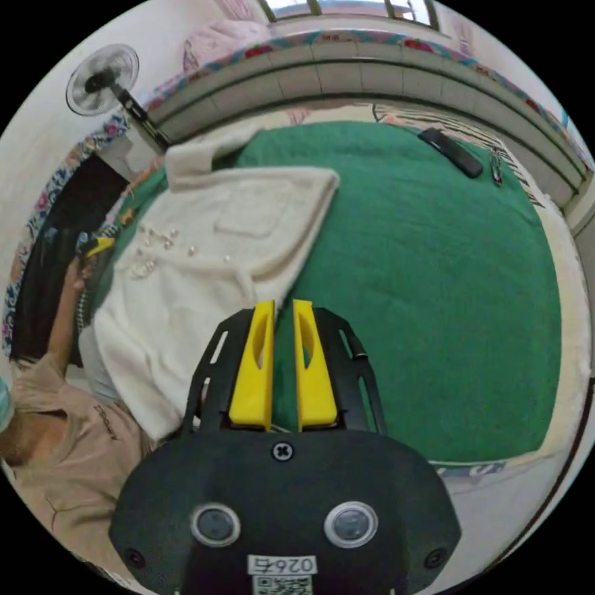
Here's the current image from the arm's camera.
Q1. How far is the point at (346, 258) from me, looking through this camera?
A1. 303 mm

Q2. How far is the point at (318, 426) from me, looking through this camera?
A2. 58 mm

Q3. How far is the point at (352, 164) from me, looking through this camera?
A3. 368 mm

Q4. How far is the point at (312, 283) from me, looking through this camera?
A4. 307 mm

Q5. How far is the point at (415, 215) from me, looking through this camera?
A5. 296 mm

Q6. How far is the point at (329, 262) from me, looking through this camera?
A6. 309 mm

